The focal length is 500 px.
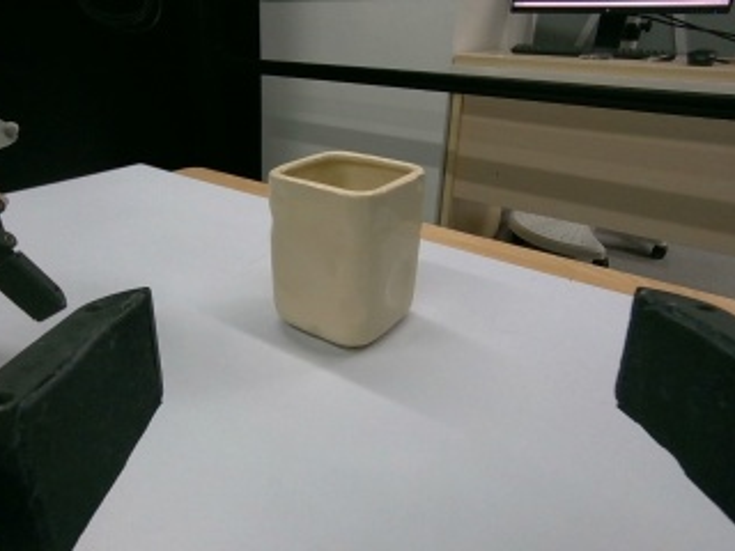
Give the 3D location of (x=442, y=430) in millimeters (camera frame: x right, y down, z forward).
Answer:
(38, 80, 260)

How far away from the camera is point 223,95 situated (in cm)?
152.8

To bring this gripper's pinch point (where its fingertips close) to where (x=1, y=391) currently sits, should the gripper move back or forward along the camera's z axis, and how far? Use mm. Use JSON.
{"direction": "back", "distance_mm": 53}

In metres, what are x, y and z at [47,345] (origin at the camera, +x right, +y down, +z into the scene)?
(-0.047, 0.010, 0.071)

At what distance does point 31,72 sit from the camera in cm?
124.4

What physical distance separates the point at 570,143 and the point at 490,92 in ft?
1.232

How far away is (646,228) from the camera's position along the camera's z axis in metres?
1.358

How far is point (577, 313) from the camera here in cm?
37.8

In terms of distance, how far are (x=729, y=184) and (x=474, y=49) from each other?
78.3 centimetres

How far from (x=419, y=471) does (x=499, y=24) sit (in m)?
1.738

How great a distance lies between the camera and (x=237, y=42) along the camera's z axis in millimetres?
1507

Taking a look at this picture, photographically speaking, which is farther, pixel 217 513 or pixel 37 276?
pixel 37 276

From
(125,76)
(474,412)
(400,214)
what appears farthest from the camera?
(125,76)

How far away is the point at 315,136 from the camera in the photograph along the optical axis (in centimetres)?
181.3

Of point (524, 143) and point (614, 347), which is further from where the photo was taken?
point (524, 143)

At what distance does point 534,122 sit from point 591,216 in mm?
308

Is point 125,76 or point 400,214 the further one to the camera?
point 125,76

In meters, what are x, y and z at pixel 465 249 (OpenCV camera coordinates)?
(0.101, -0.027, 0.524)

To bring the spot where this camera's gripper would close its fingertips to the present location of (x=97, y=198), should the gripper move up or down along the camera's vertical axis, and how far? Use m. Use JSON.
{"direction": "up", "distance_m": 0.098}

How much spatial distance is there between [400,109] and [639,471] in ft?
4.871

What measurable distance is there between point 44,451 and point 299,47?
70.94 inches

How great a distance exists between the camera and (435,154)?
5.193 ft

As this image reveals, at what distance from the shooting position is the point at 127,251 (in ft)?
1.459

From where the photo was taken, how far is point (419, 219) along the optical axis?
32.2 cm

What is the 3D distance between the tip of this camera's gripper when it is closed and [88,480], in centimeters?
6.5

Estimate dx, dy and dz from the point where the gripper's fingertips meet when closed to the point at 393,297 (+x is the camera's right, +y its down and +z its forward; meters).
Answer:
(0.013, 0.008, 0.211)

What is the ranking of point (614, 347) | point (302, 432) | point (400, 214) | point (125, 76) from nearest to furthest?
point (302, 432), point (400, 214), point (614, 347), point (125, 76)
